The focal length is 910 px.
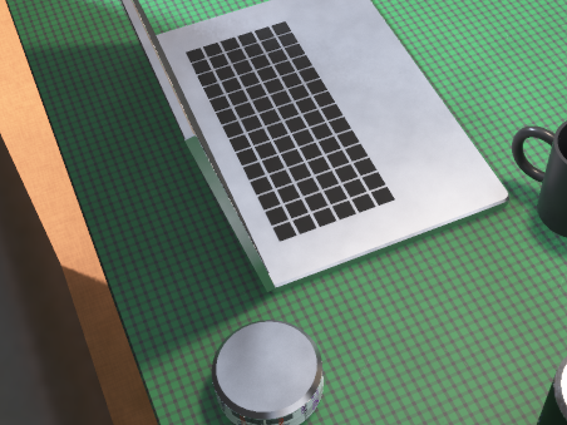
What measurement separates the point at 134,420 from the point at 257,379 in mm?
819

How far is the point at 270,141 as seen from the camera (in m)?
0.864

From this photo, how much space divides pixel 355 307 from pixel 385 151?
166 mm

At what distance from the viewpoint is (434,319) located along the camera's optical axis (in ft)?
2.457

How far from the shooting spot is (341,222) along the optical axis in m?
0.801

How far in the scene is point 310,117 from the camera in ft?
2.882

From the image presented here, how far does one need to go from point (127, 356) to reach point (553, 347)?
93.7cm

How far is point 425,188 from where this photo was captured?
81.8 centimetres

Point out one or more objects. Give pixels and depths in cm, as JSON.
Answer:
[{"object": "can", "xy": [267, 376], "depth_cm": 68.8}, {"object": "laptop", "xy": [314, 128], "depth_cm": 86.9}]

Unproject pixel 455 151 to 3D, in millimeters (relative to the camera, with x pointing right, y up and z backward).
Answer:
(160, 57, -842)

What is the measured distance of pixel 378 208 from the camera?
2.648ft

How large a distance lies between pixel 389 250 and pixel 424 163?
0.319ft

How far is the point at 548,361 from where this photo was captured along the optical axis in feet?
2.357

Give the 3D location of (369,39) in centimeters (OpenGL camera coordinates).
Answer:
(8.9, 17.9, -94.1)

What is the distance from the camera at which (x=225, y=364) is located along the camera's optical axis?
697mm
